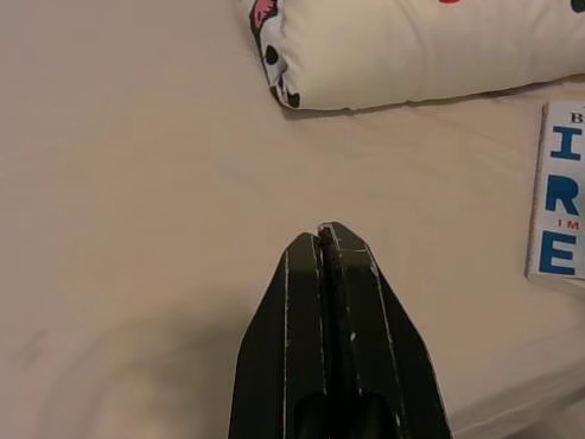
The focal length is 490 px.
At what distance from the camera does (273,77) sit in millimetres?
437

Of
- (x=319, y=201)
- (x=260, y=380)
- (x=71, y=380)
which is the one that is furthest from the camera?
(x=319, y=201)

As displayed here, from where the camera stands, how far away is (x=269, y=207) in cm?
40.2

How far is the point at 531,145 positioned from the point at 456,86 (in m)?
0.09

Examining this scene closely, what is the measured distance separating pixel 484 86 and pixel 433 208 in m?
0.14

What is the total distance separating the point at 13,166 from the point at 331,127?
0.28 m

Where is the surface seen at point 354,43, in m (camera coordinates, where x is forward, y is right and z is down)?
(0.390, 0.050, -0.143)

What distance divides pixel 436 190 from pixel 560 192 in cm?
11.1

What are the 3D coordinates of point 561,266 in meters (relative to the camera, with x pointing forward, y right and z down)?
(0.394, 0.216, 0.037)

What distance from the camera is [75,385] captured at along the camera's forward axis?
1.107ft

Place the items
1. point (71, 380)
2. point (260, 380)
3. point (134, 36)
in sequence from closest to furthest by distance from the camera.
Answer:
point (260, 380)
point (71, 380)
point (134, 36)

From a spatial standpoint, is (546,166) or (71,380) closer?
(71,380)

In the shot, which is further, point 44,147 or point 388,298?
point 44,147

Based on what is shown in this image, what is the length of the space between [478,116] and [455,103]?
0.083ft

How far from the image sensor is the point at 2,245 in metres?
0.38

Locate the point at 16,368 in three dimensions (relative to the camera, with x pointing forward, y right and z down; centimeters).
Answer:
(34.0, -19.2, 10.3)

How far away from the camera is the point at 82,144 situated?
42.4 centimetres

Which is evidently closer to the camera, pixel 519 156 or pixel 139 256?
pixel 139 256

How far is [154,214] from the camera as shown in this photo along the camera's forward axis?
0.39 metres

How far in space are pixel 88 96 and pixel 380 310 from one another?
17.43 inches

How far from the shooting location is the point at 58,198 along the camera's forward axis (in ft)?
1.31

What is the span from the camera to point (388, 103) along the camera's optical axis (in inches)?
17.64

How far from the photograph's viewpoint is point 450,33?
1.303 feet
